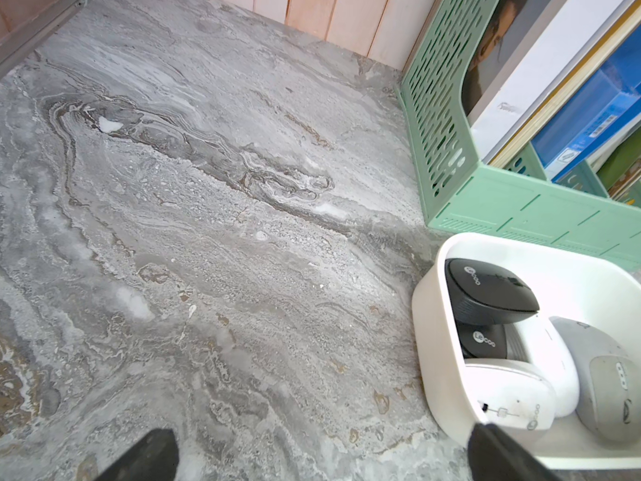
1. From the camera's point of view, which is nearer: the spot at pixel column 193, row 370 or the spot at pixel column 498, row 283?
The spot at pixel column 193, row 370.
2. What's the range from the camera to the spot at pixel column 68, row 406? No need to be exact.
18 centimeters.
3. Check whether the distance from the camera to the spot at pixel column 26, row 179 exceeds 13 centimeters.
Yes.
4. camera to the spot at pixel column 369, row 209 distance pls
No need to be exact.
34 centimeters.
5. From the camera, how far is the spot at pixel column 39, row 286? No need to be exact.
21 centimeters.
